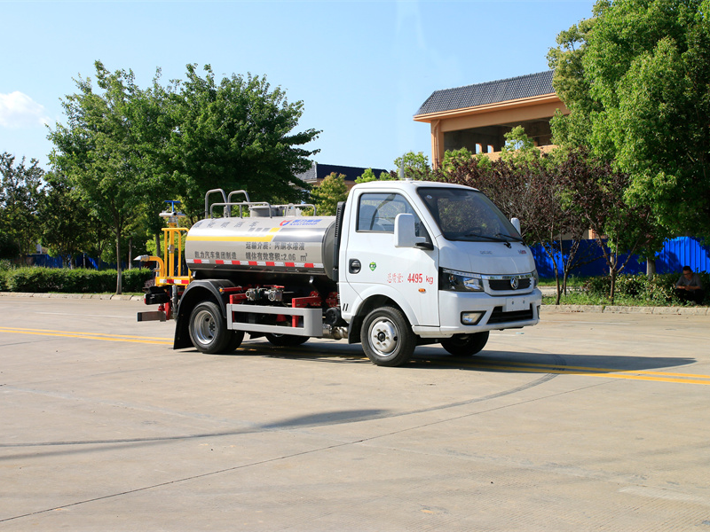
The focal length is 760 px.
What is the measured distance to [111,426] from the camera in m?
7.31

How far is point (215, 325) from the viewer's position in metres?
12.8

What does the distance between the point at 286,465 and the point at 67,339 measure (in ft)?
36.6

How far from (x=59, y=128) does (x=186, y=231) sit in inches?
1039

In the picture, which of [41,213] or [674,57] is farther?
[41,213]

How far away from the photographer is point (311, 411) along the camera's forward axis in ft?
25.7

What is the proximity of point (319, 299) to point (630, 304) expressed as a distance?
13110 millimetres

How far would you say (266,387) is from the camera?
9.41 metres

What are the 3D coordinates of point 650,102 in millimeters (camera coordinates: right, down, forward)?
(7614, -4213, 19501)

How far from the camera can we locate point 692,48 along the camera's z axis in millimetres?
19400

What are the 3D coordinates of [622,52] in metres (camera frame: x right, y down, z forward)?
(7.72, -6.16, 21.88)

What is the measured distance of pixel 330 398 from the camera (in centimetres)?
853

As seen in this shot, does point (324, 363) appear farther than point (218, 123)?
No

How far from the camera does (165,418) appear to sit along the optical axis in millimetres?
7637

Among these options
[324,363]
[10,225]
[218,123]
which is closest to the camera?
[324,363]

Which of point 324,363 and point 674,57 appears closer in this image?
point 324,363

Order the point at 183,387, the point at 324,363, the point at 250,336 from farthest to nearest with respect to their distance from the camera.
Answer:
the point at 250,336, the point at 324,363, the point at 183,387

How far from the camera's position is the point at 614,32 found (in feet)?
71.6

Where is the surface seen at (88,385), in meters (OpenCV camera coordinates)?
(-3.48, 1.56, 9.82)

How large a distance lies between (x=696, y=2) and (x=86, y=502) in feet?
69.5

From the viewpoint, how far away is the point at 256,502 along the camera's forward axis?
16.2 feet

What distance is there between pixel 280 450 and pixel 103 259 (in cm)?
5494

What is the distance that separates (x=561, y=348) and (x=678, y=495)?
769cm
